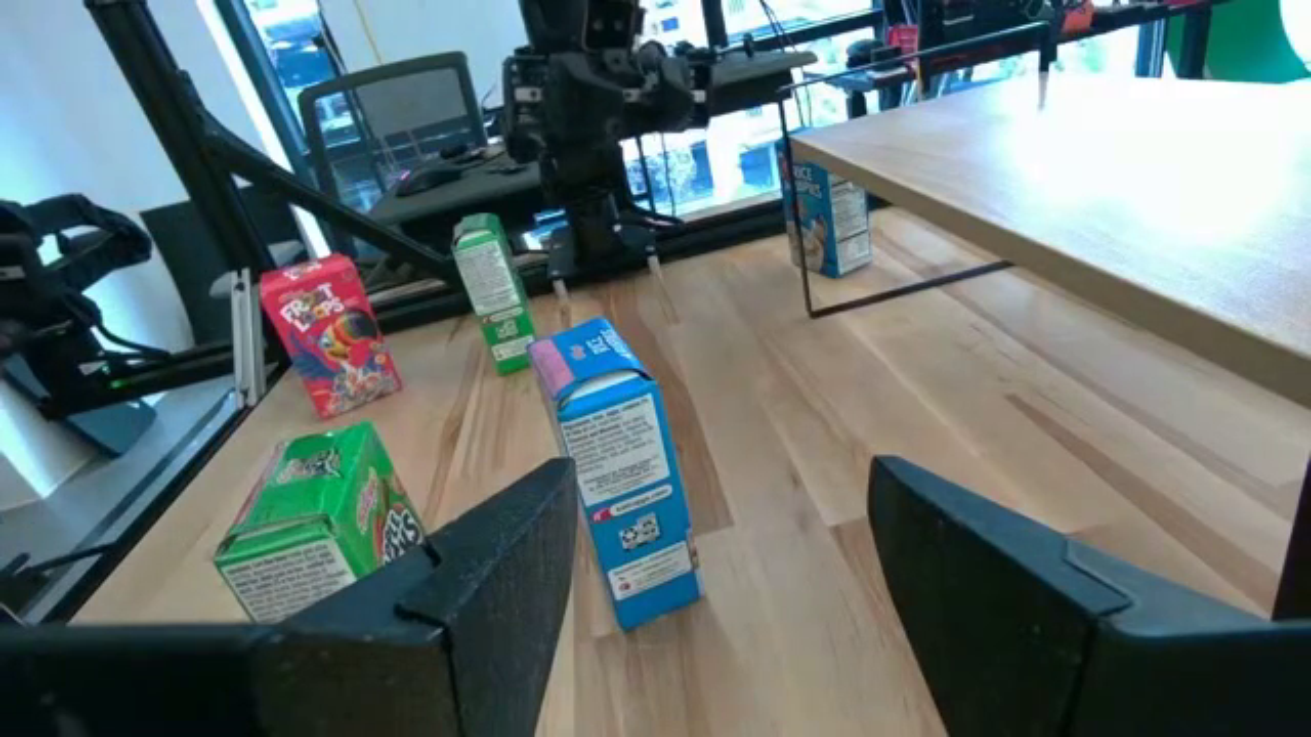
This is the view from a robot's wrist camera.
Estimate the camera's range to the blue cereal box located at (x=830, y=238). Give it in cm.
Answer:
58.7 cm
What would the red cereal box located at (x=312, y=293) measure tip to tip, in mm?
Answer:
129 mm
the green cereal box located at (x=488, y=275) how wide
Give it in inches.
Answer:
1.7 in
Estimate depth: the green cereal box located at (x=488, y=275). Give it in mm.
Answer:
542 mm
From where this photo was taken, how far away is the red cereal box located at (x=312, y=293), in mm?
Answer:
545 mm
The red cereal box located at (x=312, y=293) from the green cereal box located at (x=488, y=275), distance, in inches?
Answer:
5.8 in
